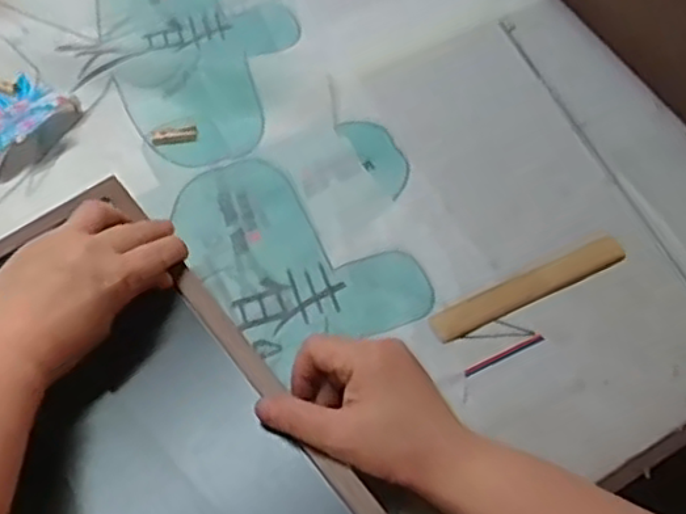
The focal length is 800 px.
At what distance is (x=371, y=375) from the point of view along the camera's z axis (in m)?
0.44

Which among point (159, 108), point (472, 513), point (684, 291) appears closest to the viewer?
point (472, 513)

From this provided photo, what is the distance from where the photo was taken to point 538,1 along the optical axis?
70.1 centimetres

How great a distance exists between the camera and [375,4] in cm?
71.6

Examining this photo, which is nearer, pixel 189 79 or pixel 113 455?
pixel 113 455

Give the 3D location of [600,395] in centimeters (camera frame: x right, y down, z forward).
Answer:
(16.0, 8.6, 50.2)

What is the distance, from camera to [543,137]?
2.071ft

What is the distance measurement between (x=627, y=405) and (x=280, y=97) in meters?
0.35

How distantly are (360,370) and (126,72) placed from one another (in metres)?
0.36

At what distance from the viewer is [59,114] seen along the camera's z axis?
24.43 inches

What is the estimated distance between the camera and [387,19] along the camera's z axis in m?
0.71

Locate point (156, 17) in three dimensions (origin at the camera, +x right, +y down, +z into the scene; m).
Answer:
(-0.165, -0.212, 0.707)

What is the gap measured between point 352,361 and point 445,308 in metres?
0.11

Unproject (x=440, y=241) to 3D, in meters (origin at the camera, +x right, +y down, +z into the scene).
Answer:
(0.068, -0.010, 0.560)

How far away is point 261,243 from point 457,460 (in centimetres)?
21.8

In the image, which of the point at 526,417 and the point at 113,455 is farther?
the point at 526,417

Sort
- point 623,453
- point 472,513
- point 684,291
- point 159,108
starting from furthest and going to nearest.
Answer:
1. point 159,108
2. point 684,291
3. point 623,453
4. point 472,513

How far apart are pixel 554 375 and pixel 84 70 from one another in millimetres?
441

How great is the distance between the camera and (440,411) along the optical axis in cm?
44.4

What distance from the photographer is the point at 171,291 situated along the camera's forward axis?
1.616ft

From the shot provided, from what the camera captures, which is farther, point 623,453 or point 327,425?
point 623,453

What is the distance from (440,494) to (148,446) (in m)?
0.16

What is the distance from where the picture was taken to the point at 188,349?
1.569 feet
